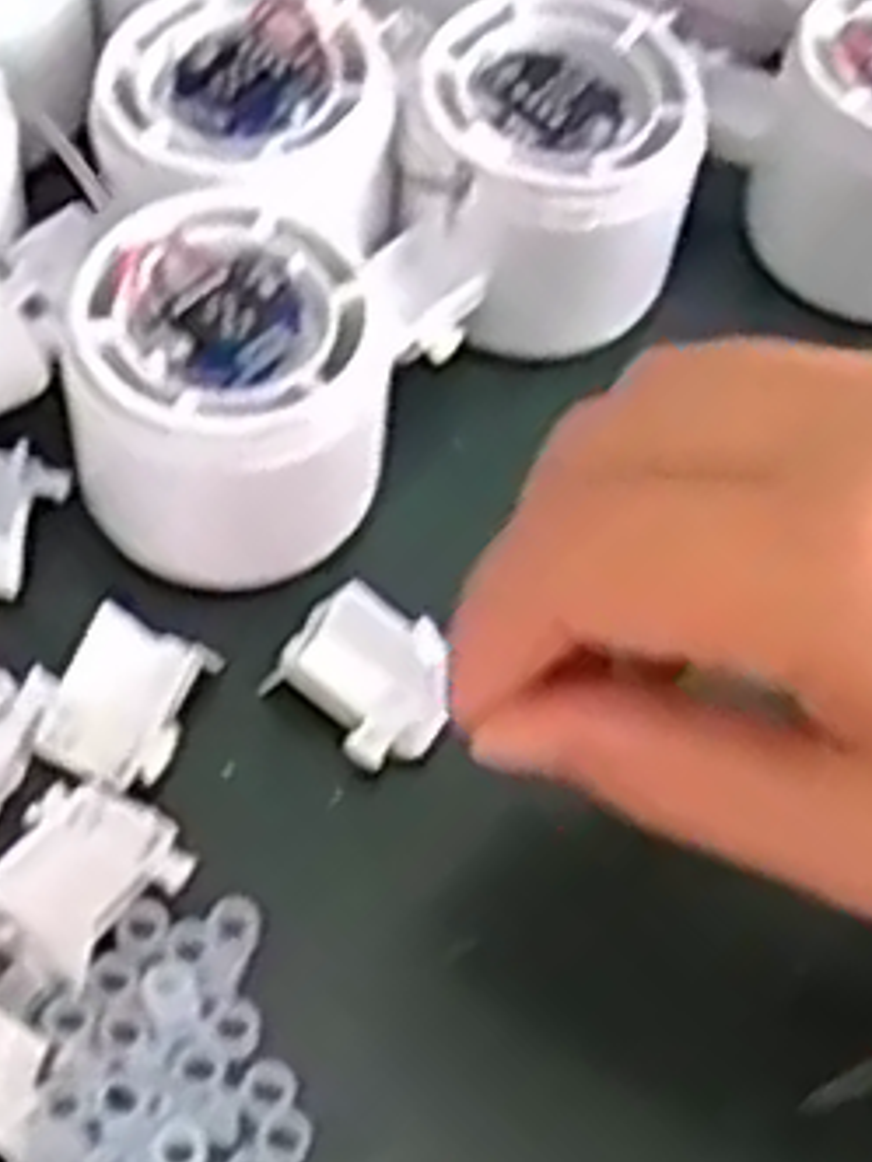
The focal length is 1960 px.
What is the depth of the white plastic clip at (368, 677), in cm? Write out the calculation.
Endpoints: (308, 616), (440, 738)
True span: about 3.3 cm
Apparent span = sqrt((440 - 308)^2 + (738 - 616)^2) = 180 px
Depth = focal length * true span / apparent span = 1960 * 3.3 / 180 = 35.9 cm
